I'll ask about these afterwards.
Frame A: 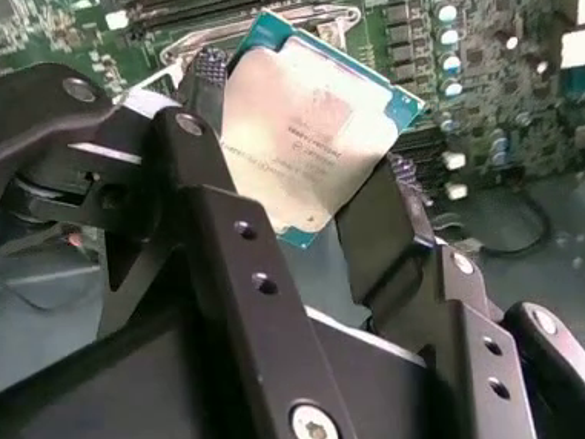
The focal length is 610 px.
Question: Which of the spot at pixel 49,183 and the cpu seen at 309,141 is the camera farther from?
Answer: the cpu seen at 309,141

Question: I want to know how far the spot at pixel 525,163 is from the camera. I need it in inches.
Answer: approx. 13.8 inches

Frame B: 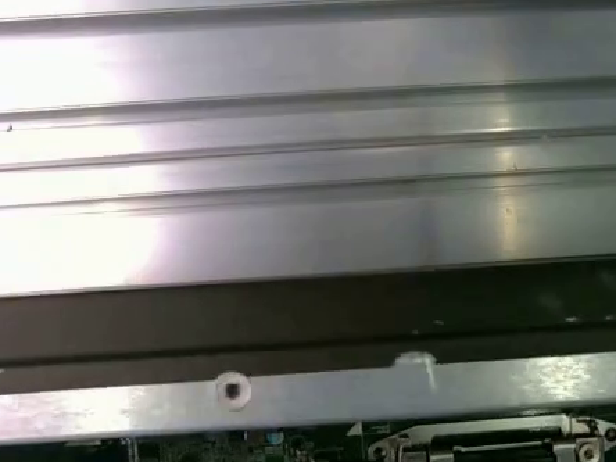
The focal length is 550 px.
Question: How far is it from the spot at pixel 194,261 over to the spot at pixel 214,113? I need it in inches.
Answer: approx. 2.6 inches

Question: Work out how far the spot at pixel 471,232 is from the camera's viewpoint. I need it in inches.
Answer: approx. 9.7 inches

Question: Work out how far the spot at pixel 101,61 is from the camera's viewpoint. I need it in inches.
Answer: approx. 9.7 inches

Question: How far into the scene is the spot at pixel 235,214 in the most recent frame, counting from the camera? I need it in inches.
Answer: approx. 9.7 inches

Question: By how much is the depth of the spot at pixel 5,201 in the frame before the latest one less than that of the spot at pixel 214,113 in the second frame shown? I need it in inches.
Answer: 5.9 inches

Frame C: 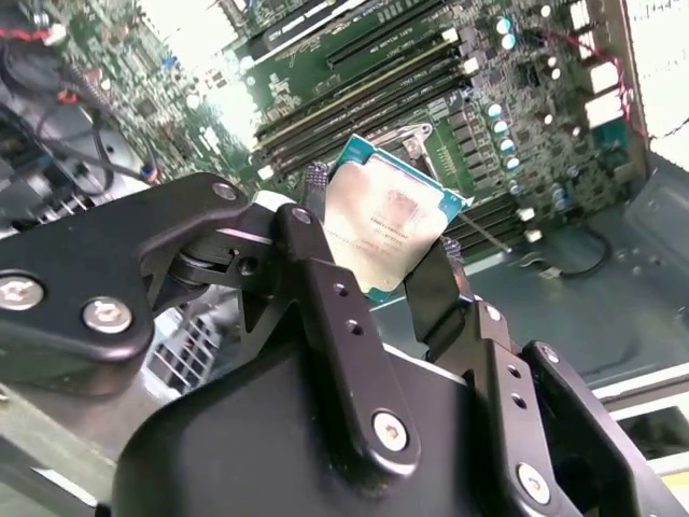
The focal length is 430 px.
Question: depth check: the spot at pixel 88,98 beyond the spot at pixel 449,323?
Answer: yes

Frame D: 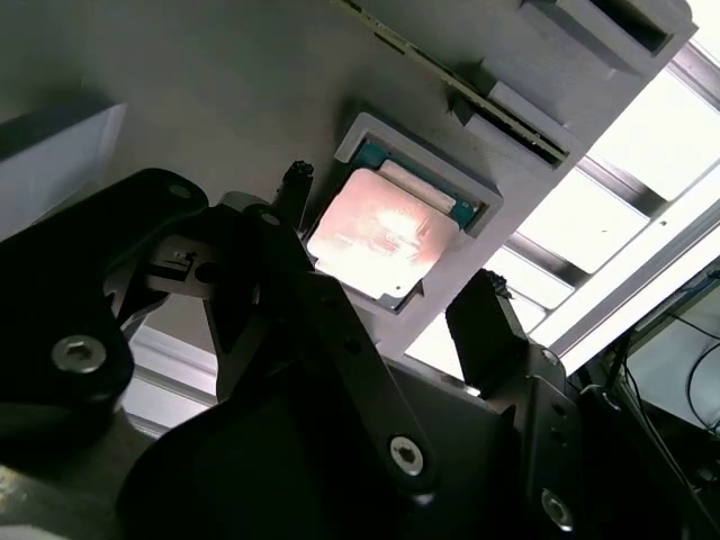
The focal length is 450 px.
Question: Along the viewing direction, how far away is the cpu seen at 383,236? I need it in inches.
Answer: approx. 6.1 inches

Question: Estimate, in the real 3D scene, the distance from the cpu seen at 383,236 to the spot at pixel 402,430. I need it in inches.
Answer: approx. 3.8 inches

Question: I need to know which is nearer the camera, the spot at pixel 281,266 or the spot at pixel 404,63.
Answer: the spot at pixel 281,266

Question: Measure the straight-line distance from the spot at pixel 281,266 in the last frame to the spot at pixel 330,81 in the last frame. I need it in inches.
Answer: approx. 3.0 inches

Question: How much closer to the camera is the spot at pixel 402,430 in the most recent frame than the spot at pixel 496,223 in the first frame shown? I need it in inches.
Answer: 10.7 inches

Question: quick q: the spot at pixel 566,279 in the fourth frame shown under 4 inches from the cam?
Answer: no

